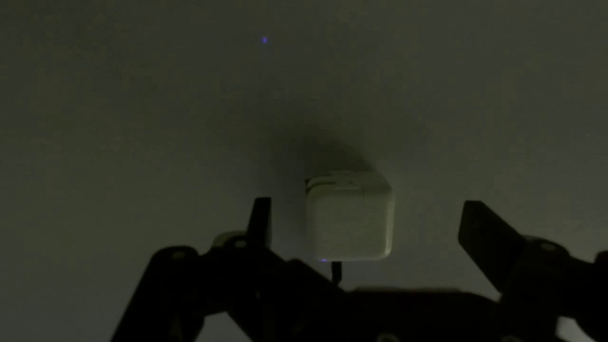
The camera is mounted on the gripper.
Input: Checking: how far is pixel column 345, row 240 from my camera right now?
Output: The distance between the lens and pixel column 345, row 240 is 180 mm.
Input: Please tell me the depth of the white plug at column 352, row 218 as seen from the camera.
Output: The camera sees the white plug at column 352, row 218 at a depth of 176 mm.
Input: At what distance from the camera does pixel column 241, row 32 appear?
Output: The image puts pixel column 241, row 32 at a depth of 176 mm.
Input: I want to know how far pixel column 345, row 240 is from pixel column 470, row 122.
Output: The segment joining pixel column 345, row 240 and pixel column 470, row 122 has a length of 95 mm.
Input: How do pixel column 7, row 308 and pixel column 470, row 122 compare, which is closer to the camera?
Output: Of pixel column 7, row 308 and pixel column 470, row 122, the one in front from the camera's view is pixel column 470, row 122.
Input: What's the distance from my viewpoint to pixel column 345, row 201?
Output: As far as I can tell, pixel column 345, row 201 is 173 mm from the camera.
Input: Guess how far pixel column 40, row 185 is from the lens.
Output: Pixel column 40, row 185 lies at roughly 202 mm from the camera.
